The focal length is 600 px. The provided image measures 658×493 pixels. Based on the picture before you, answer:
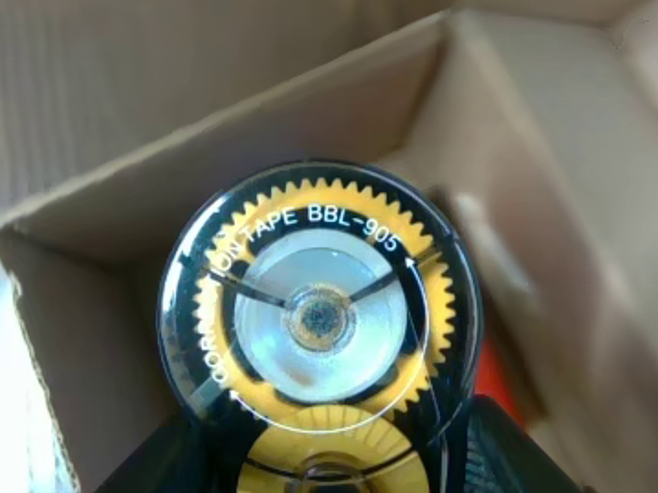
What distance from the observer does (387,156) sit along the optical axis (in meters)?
0.255

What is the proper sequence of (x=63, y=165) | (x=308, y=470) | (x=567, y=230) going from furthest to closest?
1. (x=63, y=165)
2. (x=567, y=230)
3. (x=308, y=470)

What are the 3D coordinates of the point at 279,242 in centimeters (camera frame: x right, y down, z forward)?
(-0.7, -0.1, 8.6)

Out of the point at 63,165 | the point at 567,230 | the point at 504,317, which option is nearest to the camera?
the point at 567,230

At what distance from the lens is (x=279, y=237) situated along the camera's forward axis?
0.086 meters

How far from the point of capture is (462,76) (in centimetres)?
17.5

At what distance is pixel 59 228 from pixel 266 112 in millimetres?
67

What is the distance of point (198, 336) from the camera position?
0.279 feet

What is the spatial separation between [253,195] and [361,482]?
0.142ft

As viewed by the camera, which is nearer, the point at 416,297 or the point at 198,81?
the point at 416,297

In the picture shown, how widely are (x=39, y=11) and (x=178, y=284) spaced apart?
0.243 m

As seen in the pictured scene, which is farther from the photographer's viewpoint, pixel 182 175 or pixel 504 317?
pixel 504 317

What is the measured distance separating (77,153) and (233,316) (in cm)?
20.4

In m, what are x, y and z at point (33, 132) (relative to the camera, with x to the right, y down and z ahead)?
(-0.129, -0.050, 0.260)

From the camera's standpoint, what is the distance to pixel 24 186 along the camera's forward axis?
256mm

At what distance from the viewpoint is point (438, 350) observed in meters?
0.085

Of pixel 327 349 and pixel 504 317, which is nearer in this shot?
pixel 327 349

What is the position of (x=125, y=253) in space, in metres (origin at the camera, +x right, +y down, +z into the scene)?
(-0.073, 0.003, 0.217)

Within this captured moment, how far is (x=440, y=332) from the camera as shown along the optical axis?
0.085m

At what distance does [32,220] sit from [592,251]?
0.487 feet

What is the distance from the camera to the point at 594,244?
0.156 meters

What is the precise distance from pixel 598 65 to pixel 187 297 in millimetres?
201

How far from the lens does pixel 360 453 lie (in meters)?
0.084
